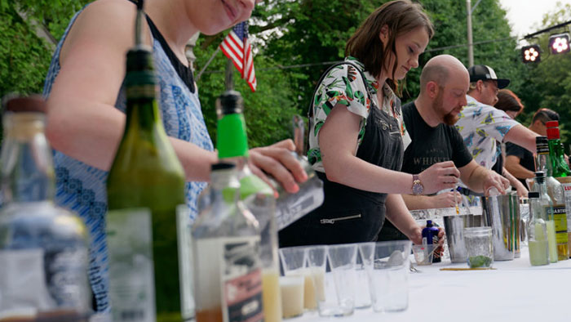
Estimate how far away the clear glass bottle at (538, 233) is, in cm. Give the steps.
Edge pixels: (534, 192), (539, 266)
Real size ≈ 23.2 cm
Apparent size = √((539 − 534)² + (266 − 192)²) = 74 px
Focal length ≈ 650 px
Depth = focal length × real size / apparent size = 650 × 23.2 / 74 = 203.8 cm
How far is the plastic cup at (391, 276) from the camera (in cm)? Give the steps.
Edge pixels: (392, 241), (388, 312)
Real size ≈ 13.3 cm
Apparent size = √((392 − 388)² + (312 − 241)²) = 71 px
Depth = focal length × real size / apparent size = 650 × 13.3 / 71 = 121.8 cm
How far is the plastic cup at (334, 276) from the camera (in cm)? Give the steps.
Edge pixels: (331, 245), (331, 316)
Real size ≈ 13.4 cm
Apparent size = 316 − 245 = 71 px
Depth = focal length × real size / apparent size = 650 × 13.4 / 71 = 122.7 cm
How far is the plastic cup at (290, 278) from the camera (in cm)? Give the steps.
Edge pixels: (292, 248), (294, 317)
Real size ≈ 13.2 cm
Apparent size = √((294 − 292)² + (317 − 248)²) = 69 px
Depth = focal length × real size / apparent size = 650 × 13.2 / 69 = 124.3 cm
